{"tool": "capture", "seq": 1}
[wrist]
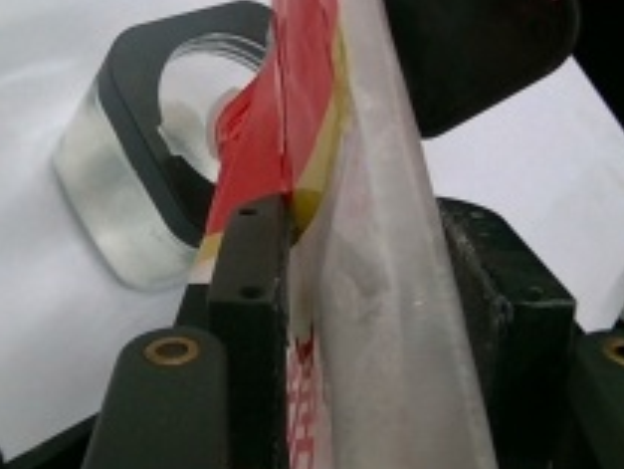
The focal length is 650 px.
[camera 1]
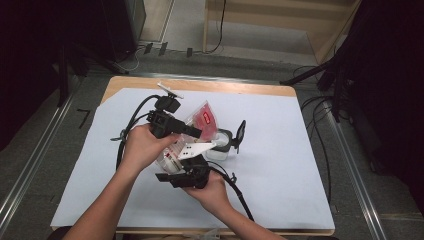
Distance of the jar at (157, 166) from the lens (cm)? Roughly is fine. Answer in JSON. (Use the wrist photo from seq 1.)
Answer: {"estimate_cm": 19}
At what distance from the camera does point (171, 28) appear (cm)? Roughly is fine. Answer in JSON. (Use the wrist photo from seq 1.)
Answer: {"estimate_cm": 20}
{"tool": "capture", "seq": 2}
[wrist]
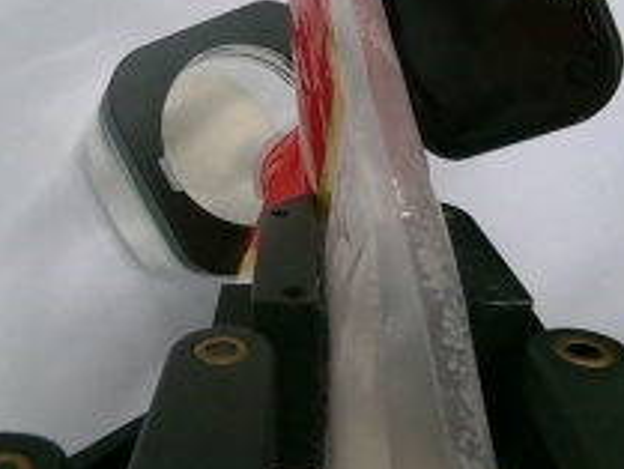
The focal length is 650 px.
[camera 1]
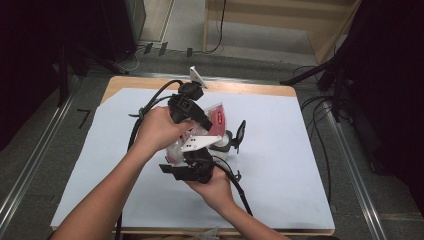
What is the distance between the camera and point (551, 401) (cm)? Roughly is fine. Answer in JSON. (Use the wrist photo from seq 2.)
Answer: {"estimate_cm": 7}
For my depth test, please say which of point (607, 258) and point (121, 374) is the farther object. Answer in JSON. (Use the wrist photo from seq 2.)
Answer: {"estimate": "point (607, 258)"}
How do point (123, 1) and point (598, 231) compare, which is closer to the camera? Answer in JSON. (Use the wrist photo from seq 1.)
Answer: {"estimate": "point (123, 1)"}
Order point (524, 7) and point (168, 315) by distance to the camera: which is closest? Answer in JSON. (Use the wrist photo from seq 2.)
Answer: {"estimate": "point (524, 7)"}
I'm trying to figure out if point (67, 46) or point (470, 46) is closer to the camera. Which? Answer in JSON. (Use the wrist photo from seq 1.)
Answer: {"estimate": "point (470, 46)"}
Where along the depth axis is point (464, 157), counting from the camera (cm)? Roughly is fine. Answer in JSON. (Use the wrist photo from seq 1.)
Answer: {"estimate_cm": 38}
